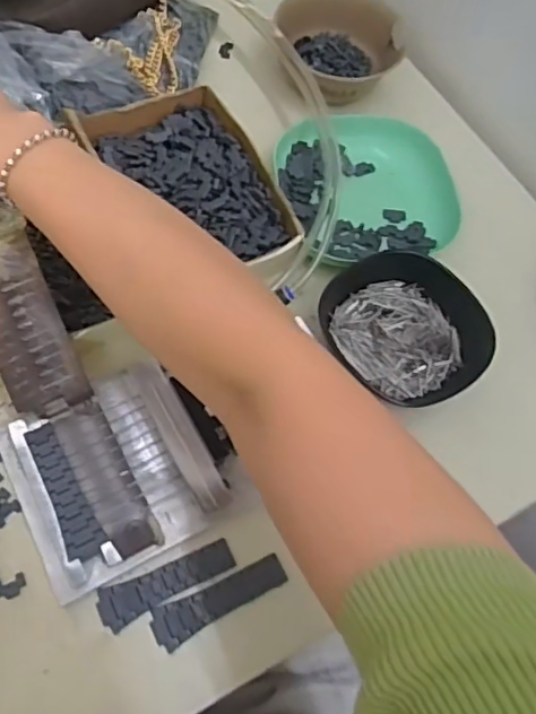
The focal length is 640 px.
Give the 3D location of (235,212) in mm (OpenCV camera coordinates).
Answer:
(-26, -110, 468)

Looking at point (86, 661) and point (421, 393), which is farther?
point (421, 393)

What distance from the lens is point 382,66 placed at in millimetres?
557

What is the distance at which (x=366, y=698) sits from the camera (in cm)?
23.5

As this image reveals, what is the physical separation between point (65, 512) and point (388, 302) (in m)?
0.265

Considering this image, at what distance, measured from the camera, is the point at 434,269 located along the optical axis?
0.468 metres

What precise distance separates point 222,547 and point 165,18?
0.423m

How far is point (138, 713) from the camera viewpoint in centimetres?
37.2

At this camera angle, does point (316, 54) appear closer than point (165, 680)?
No

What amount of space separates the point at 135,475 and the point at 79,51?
0.329 meters

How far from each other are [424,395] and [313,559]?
20.8cm

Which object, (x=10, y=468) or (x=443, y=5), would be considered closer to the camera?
(x=10, y=468)

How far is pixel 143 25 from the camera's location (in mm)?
513

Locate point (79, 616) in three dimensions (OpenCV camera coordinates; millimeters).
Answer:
(-115, 152, 384)

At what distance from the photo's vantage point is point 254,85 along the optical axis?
0.561 m

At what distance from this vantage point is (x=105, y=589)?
39.0cm

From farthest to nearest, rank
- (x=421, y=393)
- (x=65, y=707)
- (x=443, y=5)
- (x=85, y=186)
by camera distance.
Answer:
1. (x=443, y=5)
2. (x=421, y=393)
3. (x=65, y=707)
4. (x=85, y=186)

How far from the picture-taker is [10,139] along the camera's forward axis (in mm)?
322

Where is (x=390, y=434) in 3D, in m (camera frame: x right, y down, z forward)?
(0.047, 0.029, 0.269)

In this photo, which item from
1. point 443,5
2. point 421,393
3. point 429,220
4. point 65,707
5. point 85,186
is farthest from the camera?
point 443,5

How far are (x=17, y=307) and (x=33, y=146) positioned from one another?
0.109 m

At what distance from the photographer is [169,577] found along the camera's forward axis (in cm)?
39.8

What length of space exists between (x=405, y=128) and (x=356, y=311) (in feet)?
0.558
